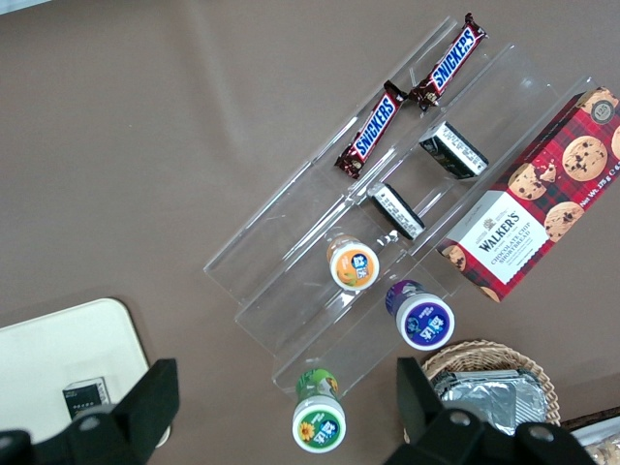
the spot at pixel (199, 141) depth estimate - 56.3 cm
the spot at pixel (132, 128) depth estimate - 55.6 cm
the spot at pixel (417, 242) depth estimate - 53.0 cm
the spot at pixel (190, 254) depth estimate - 57.8 cm
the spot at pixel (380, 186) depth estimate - 44.5 cm
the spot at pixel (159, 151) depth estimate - 56.1 cm
